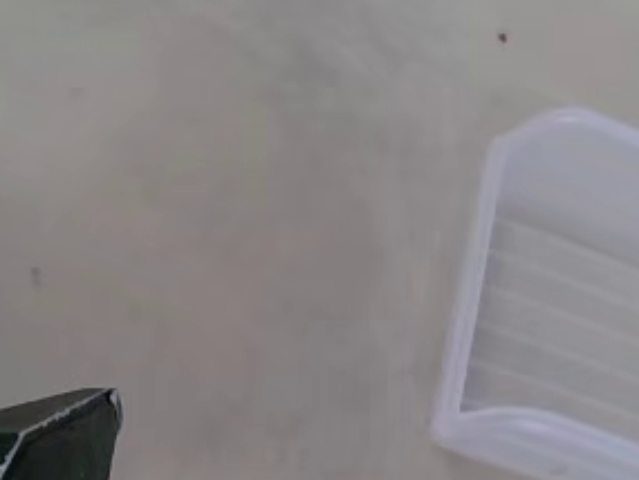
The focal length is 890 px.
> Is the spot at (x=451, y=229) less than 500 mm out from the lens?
Yes.
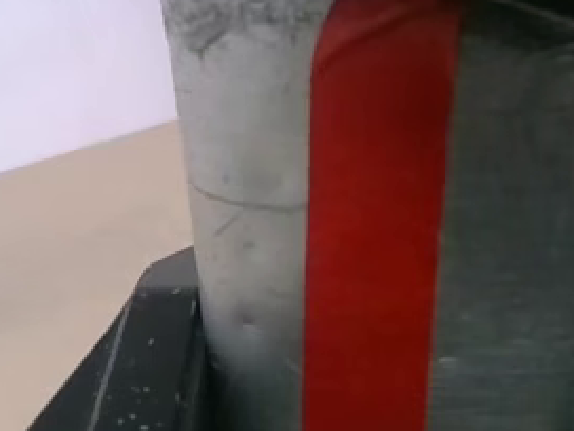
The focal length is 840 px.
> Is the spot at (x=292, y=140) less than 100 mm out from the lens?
Yes.
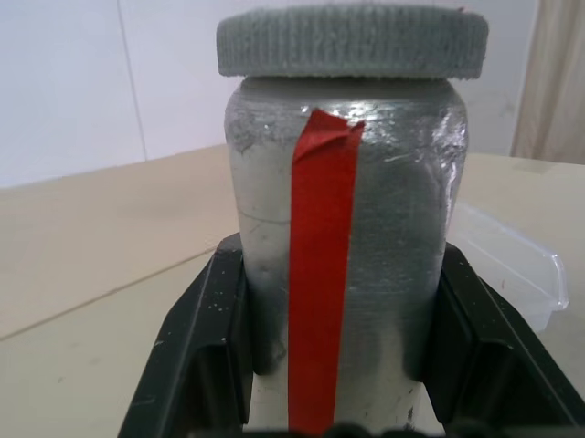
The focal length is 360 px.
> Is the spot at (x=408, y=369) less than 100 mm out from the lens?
Yes.
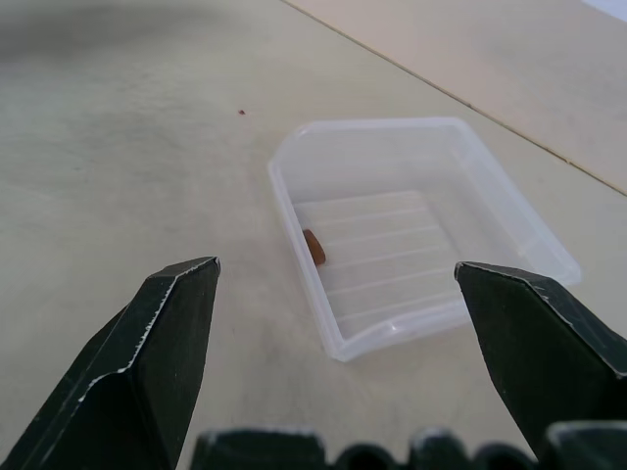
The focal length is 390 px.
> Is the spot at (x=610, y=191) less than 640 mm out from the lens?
Yes.
